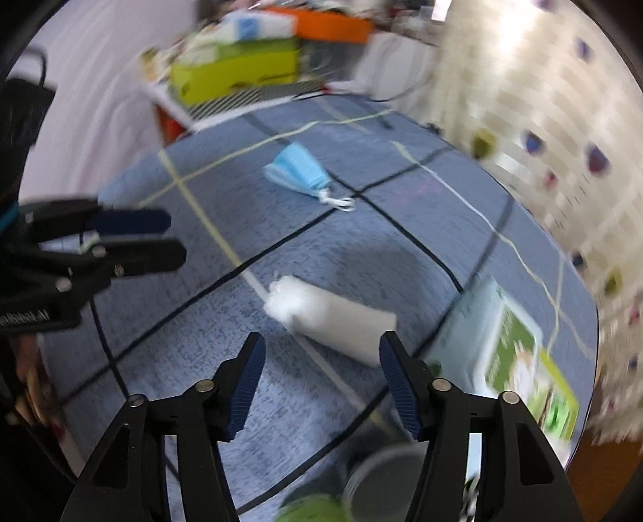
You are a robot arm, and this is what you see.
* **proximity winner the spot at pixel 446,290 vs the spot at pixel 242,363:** the spot at pixel 242,363
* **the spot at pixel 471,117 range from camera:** 36.6 centimeters
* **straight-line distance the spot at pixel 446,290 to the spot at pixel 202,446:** 24.5 centimeters
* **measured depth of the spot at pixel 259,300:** 20.4 centimeters
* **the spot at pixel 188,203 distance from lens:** 24.8 centimeters
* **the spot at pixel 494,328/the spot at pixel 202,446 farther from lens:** the spot at pixel 494,328
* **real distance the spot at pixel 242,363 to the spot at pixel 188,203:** 23.1 centimeters
